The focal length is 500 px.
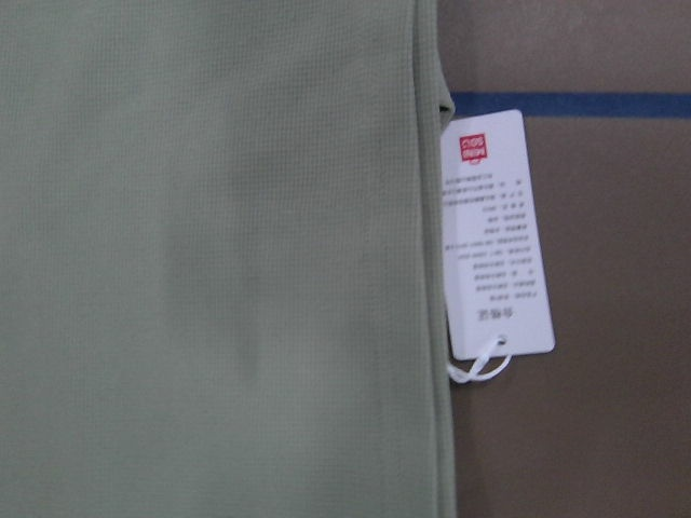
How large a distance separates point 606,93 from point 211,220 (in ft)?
0.564

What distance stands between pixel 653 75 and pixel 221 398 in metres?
0.222

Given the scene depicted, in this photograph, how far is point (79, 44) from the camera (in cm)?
23.4

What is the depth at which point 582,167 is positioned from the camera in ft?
0.652

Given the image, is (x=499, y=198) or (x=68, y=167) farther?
(x=68, y=167)

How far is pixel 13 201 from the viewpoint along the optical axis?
24.0 centimetres

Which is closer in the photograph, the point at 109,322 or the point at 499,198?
the point at 499,198

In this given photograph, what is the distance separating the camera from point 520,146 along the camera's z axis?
7.95 inches

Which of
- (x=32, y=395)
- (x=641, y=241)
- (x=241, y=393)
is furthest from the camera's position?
(x=32, y=395)

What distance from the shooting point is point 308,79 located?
8.36 inches

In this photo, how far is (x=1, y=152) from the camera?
241mm

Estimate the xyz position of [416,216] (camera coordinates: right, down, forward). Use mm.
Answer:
(28, -17, 203)

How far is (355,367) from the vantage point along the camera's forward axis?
211 millimetres

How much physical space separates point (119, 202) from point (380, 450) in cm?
16.1

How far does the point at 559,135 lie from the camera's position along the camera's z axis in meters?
0.200

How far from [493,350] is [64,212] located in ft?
0.672

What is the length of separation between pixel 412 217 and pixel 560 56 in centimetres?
8.7

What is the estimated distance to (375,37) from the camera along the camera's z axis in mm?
206

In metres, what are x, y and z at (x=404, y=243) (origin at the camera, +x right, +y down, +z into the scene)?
(0.023, -0.006, 0.204)

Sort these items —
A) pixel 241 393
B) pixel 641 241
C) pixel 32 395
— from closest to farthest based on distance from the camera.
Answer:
pixel 641 241, pixel 241 393, pixel 32 395

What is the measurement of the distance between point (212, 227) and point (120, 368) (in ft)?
0.262

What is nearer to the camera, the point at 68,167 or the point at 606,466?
the point at 606,466

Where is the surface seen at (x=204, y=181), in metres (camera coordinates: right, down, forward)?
(-0.063, -0.034, 0.223)
